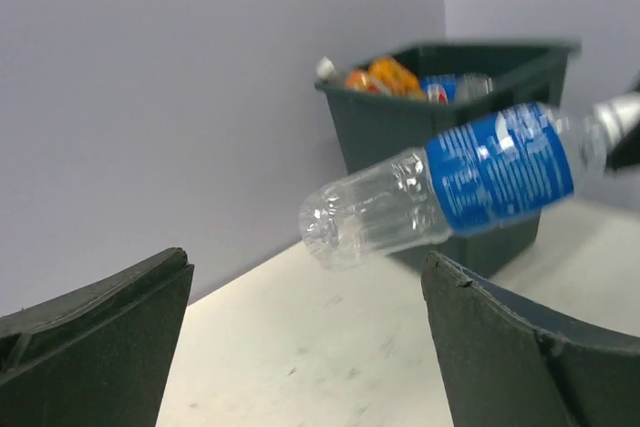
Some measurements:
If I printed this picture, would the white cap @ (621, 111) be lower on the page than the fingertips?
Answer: No
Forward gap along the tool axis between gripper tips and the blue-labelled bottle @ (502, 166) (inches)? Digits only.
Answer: 3.0
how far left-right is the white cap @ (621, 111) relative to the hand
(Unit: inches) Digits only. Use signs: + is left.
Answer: -6.6
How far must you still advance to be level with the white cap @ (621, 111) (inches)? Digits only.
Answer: 3.7
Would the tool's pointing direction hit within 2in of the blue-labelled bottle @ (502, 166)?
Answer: No
